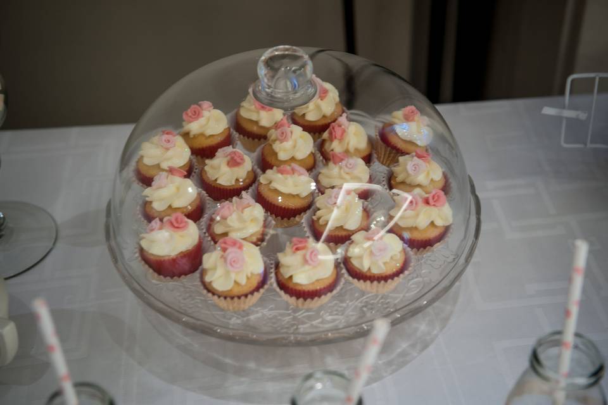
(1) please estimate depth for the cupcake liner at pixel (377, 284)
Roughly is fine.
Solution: ~908 millimeters
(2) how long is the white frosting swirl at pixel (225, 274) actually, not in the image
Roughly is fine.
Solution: ~47 millimeters
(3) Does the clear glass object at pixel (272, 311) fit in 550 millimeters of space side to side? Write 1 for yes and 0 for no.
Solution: 1
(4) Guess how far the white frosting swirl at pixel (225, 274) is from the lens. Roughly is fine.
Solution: ~892 millimeters
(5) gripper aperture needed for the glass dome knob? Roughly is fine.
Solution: ~47 millimeters
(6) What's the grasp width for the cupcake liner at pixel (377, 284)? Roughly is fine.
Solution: ~52 millimeters
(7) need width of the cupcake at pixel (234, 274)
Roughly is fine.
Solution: ~58 millimeters
